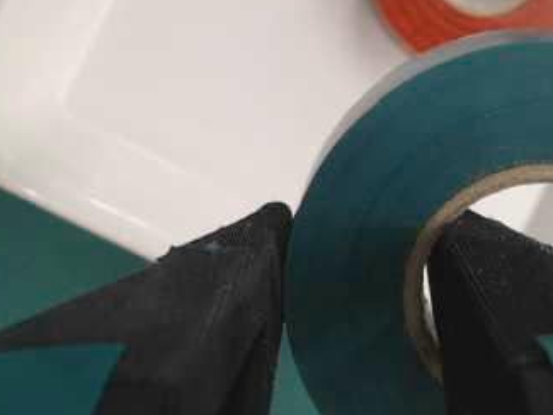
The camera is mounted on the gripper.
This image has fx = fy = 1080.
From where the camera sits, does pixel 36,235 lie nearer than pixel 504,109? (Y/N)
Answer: N.
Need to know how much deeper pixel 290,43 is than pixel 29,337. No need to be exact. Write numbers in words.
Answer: Twenty-seven centimetres.
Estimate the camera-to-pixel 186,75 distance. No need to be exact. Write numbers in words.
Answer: Thirty-seven centimetres.
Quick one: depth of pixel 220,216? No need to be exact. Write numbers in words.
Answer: Thirty-seven centimetres.
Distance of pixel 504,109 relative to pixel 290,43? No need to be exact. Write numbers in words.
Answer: Twenty-four centimetres.
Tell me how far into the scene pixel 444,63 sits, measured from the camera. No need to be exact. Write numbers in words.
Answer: Fourteen centimetres.
